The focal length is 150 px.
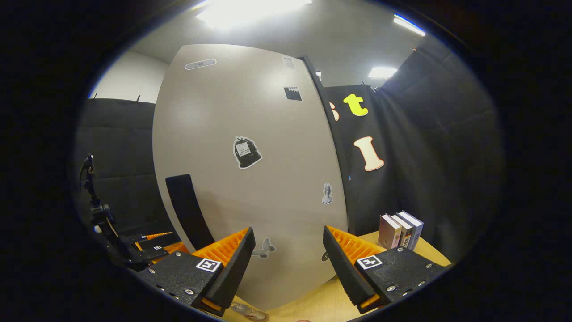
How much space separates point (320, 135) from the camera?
30.2 centimetres

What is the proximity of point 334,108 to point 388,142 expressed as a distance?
0.575 metres

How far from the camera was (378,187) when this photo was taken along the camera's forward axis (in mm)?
841

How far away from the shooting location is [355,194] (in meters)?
0.878

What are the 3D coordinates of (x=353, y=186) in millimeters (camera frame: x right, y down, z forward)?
(461, 171, 899)

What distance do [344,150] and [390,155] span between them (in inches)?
14.64

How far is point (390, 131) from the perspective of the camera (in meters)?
0.886

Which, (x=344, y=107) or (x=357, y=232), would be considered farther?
(x=344, y=107)

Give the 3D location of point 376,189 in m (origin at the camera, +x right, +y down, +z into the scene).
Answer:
(0.621, 0.202, 0.843)

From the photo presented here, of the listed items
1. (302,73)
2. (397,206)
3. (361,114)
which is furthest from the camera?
(361,114)

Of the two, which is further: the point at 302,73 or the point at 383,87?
the point at 383,87

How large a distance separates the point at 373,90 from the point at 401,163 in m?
0.914

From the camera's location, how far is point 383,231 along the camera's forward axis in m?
0.451

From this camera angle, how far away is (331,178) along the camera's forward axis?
0.308 m

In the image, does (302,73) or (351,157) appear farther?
(351,157)

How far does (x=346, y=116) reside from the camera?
3.569ft

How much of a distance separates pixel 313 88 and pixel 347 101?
1.054 metres

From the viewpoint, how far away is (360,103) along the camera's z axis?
1.087 m

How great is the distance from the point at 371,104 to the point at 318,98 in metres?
1.100

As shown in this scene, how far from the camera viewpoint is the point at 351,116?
107.3 centimetres

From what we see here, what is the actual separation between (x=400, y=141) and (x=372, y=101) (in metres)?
0.551

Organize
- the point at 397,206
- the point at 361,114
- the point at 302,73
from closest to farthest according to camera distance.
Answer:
the point at 302,73 → the point at 397,206 → the point at 361,114

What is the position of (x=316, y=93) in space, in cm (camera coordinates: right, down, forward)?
(7.6, -20.7, 32.4)
